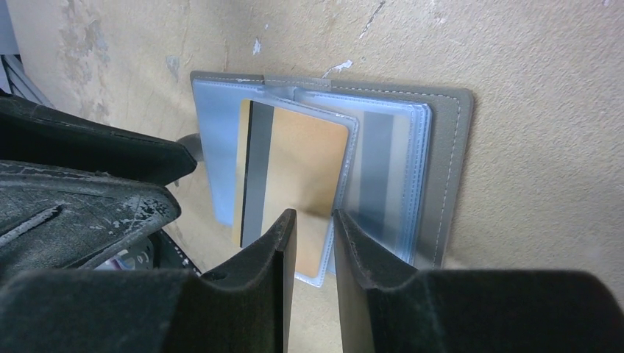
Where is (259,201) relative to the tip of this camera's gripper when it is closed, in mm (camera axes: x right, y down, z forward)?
(-29, -5, 17)

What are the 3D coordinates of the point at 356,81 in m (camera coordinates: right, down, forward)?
(0.016, -0.043, 0.137)

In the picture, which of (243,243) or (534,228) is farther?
(243,243)

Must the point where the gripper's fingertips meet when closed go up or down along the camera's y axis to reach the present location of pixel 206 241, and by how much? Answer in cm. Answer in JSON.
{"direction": "down", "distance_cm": 3.7}

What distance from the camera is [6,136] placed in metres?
0.12

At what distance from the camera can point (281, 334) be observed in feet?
0.30

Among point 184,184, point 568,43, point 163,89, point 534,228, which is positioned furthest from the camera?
point 184,184

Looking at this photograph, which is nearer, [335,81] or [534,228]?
[534,228]

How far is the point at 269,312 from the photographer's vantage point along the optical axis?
0.234 ft

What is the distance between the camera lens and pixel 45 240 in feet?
0.34

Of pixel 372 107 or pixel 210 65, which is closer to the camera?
pixel 372 107

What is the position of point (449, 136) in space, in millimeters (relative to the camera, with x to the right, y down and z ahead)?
(49, -17, 120)

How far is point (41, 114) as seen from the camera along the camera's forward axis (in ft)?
0.41

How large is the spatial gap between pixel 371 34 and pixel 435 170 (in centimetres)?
6.0

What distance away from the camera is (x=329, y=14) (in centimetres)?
13.5

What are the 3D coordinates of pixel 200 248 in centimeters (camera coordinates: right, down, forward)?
(-10.7, 6.1, 28.9)

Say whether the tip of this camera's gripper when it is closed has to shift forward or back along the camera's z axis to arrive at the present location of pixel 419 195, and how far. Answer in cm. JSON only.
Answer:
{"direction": "back", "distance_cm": 1.9}

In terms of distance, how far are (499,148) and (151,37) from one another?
0.749 feet

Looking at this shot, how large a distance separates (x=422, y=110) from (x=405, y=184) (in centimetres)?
3.1

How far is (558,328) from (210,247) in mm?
277

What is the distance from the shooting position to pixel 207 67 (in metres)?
0.20

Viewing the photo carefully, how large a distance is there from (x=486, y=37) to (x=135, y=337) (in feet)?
0.40

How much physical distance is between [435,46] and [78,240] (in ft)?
0.46

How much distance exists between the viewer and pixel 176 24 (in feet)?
0.65

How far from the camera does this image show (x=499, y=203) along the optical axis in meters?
0.12

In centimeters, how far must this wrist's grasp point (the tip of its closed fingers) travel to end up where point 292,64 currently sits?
7.3

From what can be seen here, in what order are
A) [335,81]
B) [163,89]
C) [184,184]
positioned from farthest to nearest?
[184,184]
[163,89]
[335,81]
